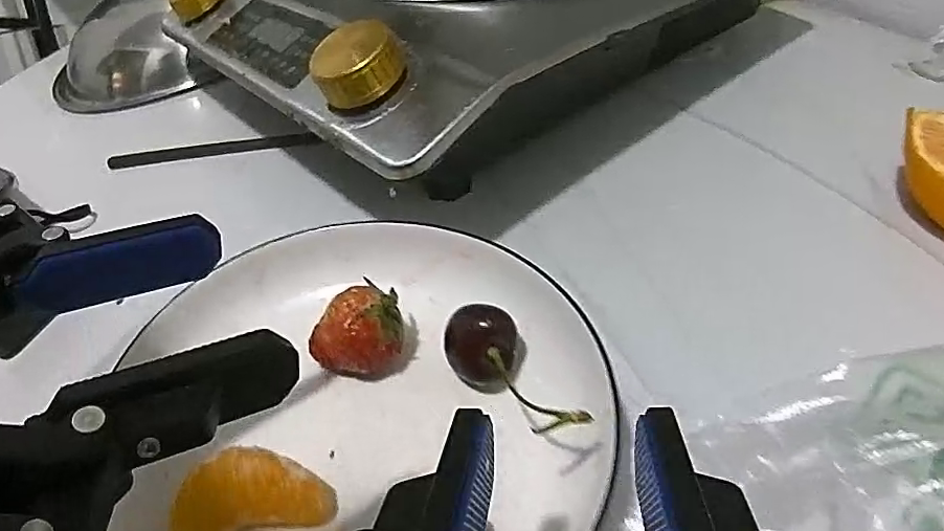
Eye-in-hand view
**Edge to edge, how wide is the strawberry seen at (359, 334) in meters? Reply in plain English.**
The strawberry seen at (359, 334): about 0.031 m.

**How far into the scene is the plate seen at (364, 434), counting from the camera in meters? Reply in plain English.**
The plate seen at (364, 434) sits about 0.212 m away.

